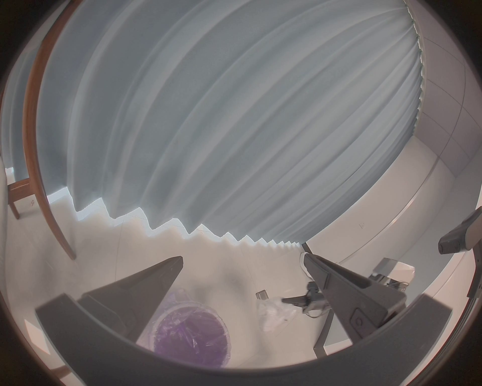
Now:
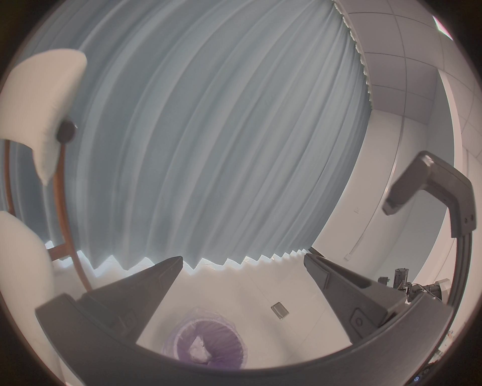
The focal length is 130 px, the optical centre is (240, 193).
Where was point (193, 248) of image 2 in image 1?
[195, 212]
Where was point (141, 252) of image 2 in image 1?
[135, 201]
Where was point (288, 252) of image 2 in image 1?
[284, 242]
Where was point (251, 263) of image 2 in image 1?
[249, 242]
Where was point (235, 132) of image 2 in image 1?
[290, 90]
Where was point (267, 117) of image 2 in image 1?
[331, 89]
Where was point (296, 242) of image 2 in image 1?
[296, 234]
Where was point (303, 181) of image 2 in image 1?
[332, 176]
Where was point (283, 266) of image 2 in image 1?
[275, 253]
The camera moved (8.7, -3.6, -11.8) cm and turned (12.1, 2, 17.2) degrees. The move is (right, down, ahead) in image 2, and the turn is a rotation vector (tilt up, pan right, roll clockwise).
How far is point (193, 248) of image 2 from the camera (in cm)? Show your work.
Match in image 1: (195, 212)
Lens distortion: too large to triangulate
Depth by eye: about 72.3 cm
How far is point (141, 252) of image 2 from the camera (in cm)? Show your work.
Match in image 1: (135, 201)
Lens distortion: too large to triangulate
Depth by eye: about 55.7 cm
